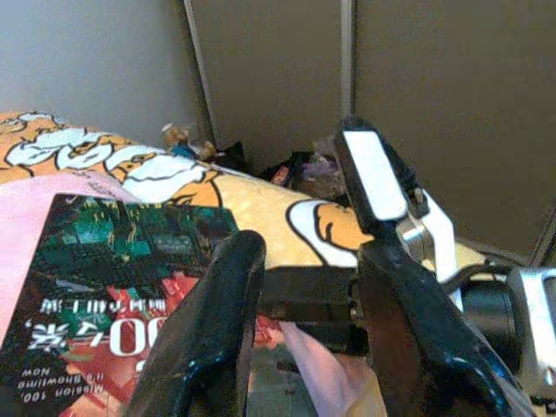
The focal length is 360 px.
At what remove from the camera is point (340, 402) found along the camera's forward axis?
202 mm

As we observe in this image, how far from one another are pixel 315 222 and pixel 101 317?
10.95 inches

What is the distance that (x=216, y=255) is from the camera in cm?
8.7

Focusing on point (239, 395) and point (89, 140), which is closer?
point (239, 395)

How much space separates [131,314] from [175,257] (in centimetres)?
5.8

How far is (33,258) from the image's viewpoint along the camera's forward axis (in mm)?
202

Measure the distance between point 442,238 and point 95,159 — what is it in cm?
64.9

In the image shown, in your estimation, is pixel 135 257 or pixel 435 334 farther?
pixel 135 257

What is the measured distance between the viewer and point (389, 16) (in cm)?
95.1

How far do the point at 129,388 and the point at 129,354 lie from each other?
0.057 feet

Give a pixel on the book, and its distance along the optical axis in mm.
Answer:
[112,261], 219 mm

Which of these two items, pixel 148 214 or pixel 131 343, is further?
pixel 148 214

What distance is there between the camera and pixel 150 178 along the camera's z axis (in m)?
0.558

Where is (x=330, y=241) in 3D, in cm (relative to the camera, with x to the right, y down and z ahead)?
(5.3, 3.1, 39.5)

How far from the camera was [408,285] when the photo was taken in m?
0.074

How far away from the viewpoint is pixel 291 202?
0.462 metres

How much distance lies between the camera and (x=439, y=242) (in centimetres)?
17.5

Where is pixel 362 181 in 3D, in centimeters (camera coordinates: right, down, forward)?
(3.5, -1.4, 15.7)
